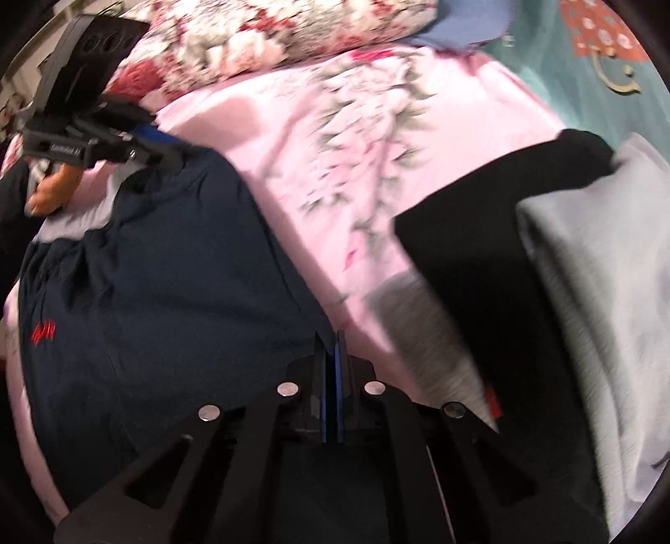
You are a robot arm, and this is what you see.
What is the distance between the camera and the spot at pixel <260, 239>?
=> 5.4 in
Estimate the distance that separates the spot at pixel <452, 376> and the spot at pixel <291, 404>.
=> 3.6 in
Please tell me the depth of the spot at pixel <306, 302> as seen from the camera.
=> 4.9 in
